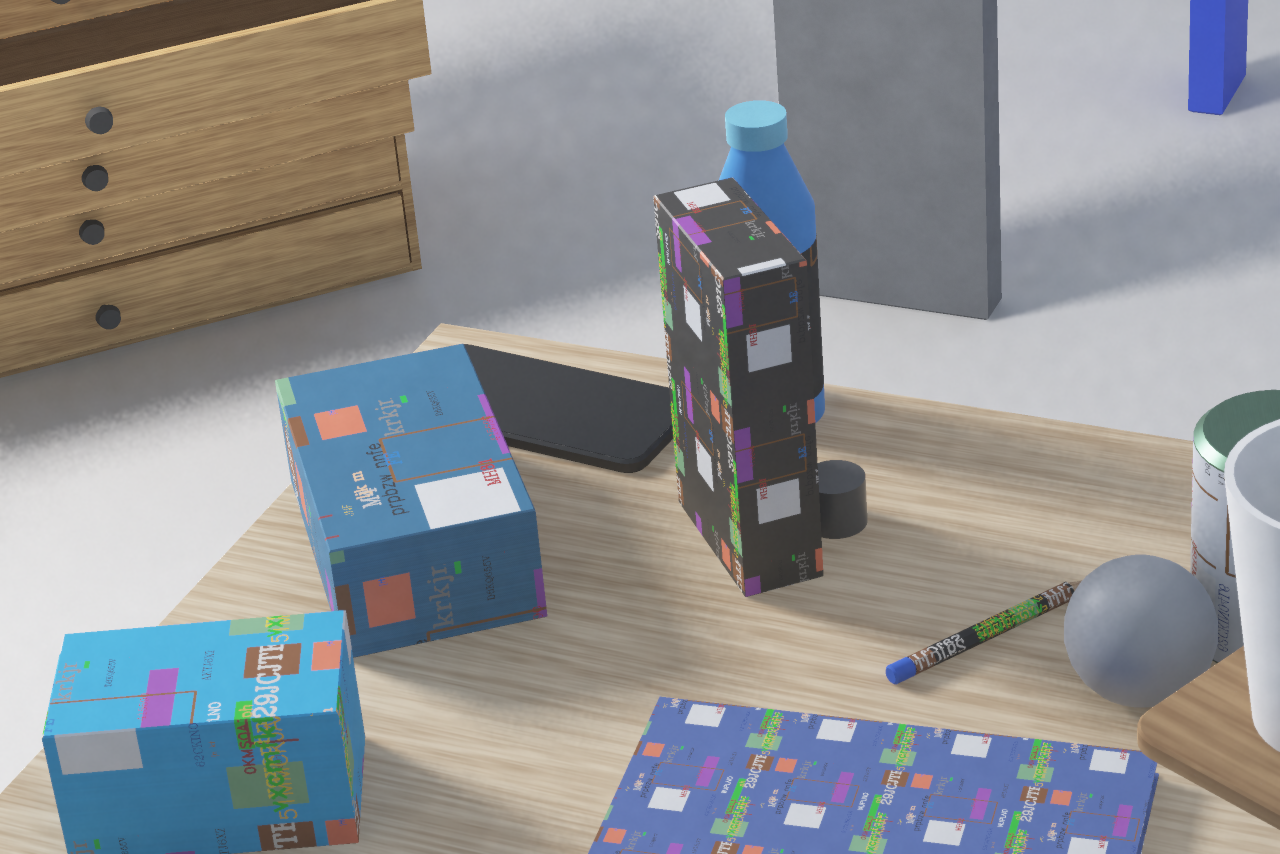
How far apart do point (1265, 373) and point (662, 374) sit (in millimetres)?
1661

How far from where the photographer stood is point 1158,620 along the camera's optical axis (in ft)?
4.256

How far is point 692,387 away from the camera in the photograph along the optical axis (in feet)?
4.694

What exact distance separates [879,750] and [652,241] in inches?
87.29

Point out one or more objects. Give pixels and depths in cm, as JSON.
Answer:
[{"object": "phone", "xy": [574, 410], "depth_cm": 157.2}, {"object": "cylinder", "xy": [842, 499], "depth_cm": 145.7}]

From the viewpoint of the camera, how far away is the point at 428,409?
148.2 centimetres

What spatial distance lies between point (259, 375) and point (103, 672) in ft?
6.621

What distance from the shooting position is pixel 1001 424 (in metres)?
1.545

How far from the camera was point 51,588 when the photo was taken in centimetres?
297.9

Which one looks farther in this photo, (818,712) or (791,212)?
(791,212)

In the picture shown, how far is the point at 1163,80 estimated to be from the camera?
3749mm

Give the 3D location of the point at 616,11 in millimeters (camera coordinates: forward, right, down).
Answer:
(4051, -31, -553)

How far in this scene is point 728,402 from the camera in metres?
1.380

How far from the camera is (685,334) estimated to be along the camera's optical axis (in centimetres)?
142.0

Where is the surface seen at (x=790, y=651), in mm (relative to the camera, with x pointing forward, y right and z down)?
(1393, 69, 103)

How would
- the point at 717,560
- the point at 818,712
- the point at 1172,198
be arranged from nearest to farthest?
the point at 818,712 → the point at 717,560 → the point at 1172,198

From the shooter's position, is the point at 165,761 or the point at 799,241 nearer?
the point at 165,761

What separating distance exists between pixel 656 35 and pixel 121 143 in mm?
1095
